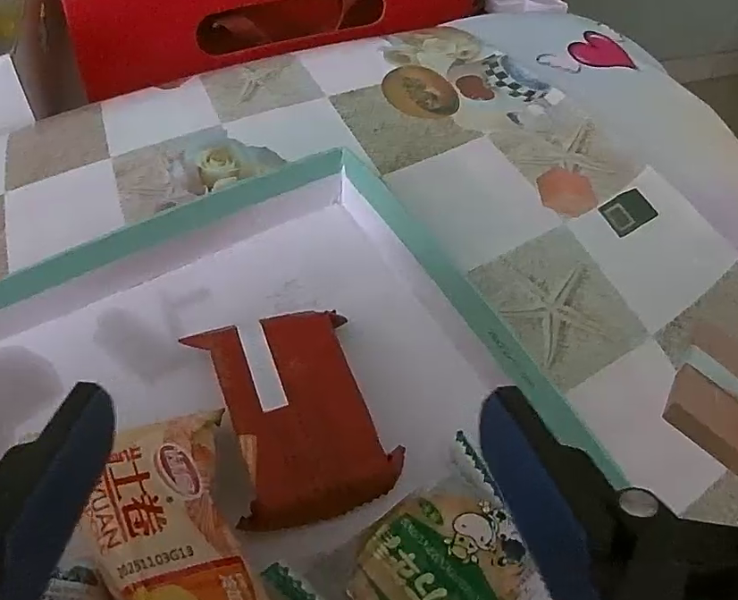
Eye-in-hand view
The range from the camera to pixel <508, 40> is 33.8 cm.
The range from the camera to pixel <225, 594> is 12.1 cm.
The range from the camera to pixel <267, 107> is 28.6 cm.
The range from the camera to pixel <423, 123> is 28.4 cm.
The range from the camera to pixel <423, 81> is 30.5 cm.
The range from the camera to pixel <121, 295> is 21.4 cm.
